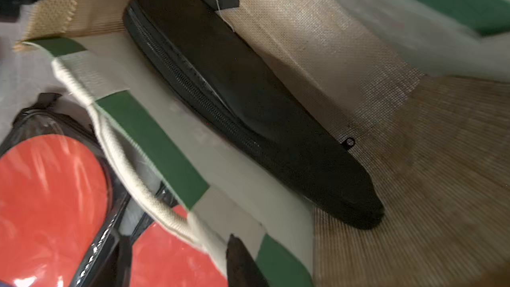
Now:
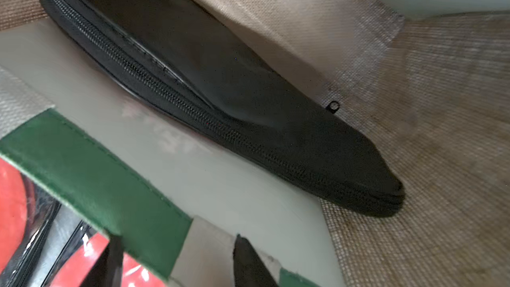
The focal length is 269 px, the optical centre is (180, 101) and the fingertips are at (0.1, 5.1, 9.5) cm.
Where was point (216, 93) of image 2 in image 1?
[240, 108]
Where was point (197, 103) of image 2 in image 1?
[224, 112]
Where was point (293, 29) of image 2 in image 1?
[320, 68]
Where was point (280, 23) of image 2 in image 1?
[309, 61]
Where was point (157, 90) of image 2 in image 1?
[196, 96]
